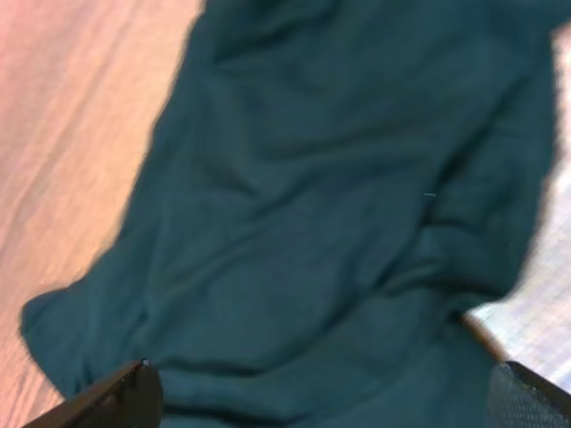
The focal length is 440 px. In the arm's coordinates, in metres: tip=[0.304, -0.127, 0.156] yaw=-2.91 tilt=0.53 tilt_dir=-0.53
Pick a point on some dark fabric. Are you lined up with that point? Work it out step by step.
Dark fabric: pixel (329, 225)
Going straight down, the gripper lands at: (439, 266)
Offset right in the image ≈ -0.067 m
Offset up in the image ≈ 0.019 m
Image right, in the arm's axes = (cos(yaw), sin(yaw)) = (cos(-2.91), sin(-2.91)) = (-0.973, -0.230)
Image up, in the arm's axes = (-sin(yaw), cos(yaw)) = (0.230, -0.973)
Move = offset right * image right + offset up * image up = -0.067 * (-0.973, -0.230) + 0.019 * (0.230, -0.973) = (0.070, -0.003) m
Goal = tip + move = (0.304, -0.127) + (0.070, -0.003) = (0.374, -0.130) m
Distance to move = sqrt(0.070^2 + (-0.003)^2) = 0.070 m
Lined up (within 0.02 m)? 0.070 >= 0.02, so no
